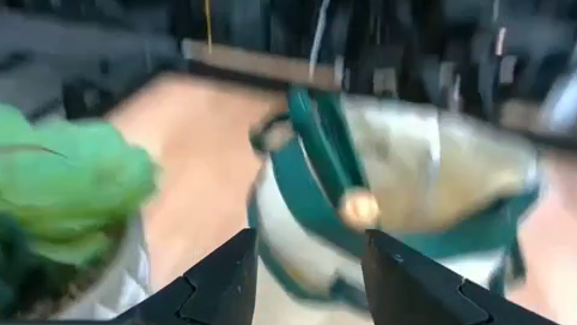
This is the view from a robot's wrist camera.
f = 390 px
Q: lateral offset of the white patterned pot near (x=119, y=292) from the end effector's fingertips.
Close to 2.9 inches to the left.
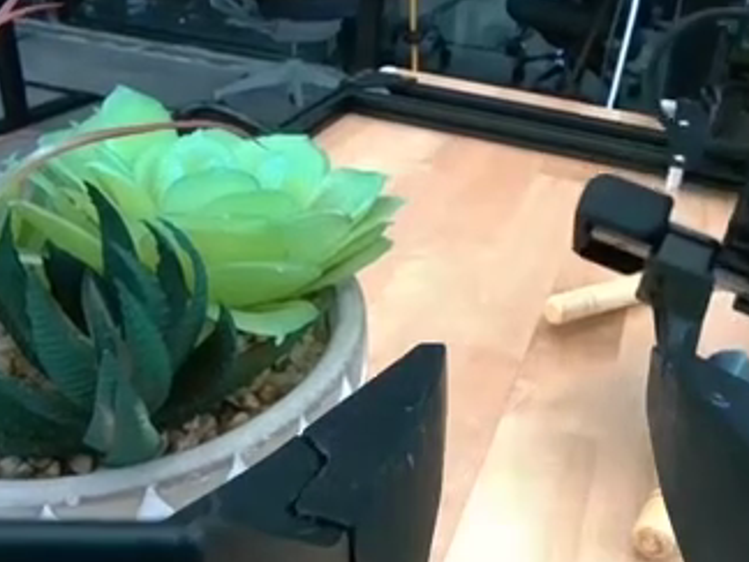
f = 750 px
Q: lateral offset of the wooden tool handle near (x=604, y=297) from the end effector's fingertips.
Close to 2.5 inches to the right.
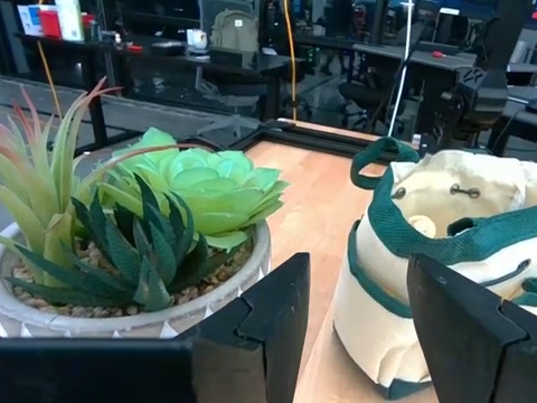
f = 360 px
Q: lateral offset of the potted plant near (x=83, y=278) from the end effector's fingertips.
Close to 4.2 inches to the left.
